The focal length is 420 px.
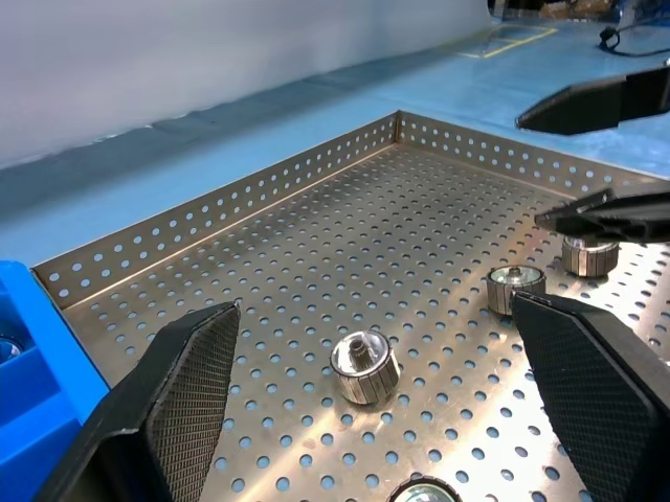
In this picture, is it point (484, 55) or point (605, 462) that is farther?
point (484, 55)

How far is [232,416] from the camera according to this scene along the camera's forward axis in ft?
0.721

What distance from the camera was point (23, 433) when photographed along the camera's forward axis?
0.691 ft

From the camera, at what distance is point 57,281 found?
28.1cm

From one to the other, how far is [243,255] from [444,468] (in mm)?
211

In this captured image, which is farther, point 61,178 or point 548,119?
point 61,178

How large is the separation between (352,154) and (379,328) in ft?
0.783

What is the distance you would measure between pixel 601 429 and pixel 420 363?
0.176 metres

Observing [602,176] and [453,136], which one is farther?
[453,136]

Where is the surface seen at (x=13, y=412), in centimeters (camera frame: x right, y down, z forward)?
(-17.0, 8.4, 21.4)

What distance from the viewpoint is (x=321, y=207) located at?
1.261 ft

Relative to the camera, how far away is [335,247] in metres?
0.335

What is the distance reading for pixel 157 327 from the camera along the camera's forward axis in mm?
272

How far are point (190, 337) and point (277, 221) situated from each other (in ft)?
0.962

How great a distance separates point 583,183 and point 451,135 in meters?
0.138

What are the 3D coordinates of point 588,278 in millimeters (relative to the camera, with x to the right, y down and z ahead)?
(181, 18, 291)

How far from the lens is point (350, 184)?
1.369 feet

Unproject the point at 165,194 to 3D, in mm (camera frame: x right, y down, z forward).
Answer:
(-172, -61, 417)

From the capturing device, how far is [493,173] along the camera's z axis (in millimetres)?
422

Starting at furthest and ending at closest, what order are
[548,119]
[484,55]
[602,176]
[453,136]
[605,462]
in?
[484,55] → [453,136] → [602,176] → [548,119] → [605,462]

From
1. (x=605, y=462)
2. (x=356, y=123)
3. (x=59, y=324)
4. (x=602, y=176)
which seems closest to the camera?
(x=605, y=462)

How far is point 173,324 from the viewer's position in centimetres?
8.4
